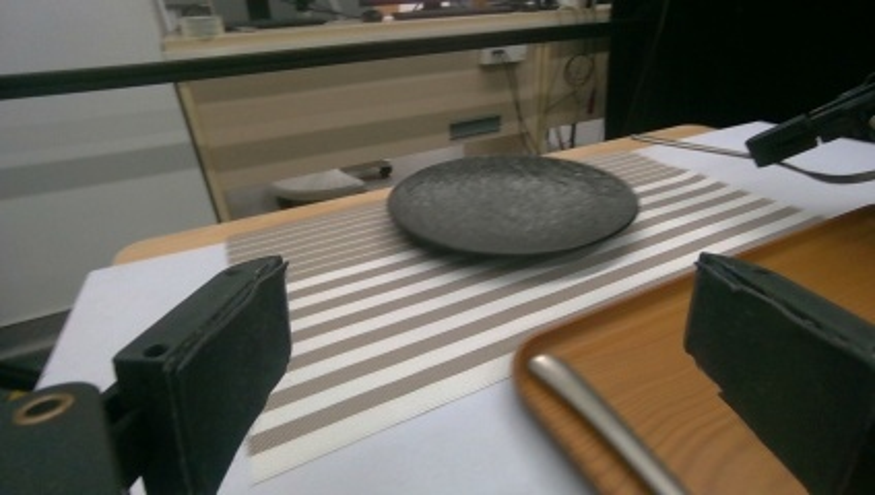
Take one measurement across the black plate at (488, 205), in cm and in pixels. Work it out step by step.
Real size ≈ 19.7 cm
Edges: (389, 206), (636, 206)
Apparent size = 636 - 389 = 247 px
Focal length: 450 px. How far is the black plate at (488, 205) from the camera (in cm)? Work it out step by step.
Distance from the camera = focal length · real size / apparent size = 450 · 19.7 / 247 = 35.9 cm
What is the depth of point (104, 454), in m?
0.048
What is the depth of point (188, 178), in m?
1.249
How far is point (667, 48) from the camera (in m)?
1.323
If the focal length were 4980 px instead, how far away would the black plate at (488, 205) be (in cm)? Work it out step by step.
Distance from the camera = focal length · real size / apparent size = 4980 · 19.7 / 247 = 397.2 cm
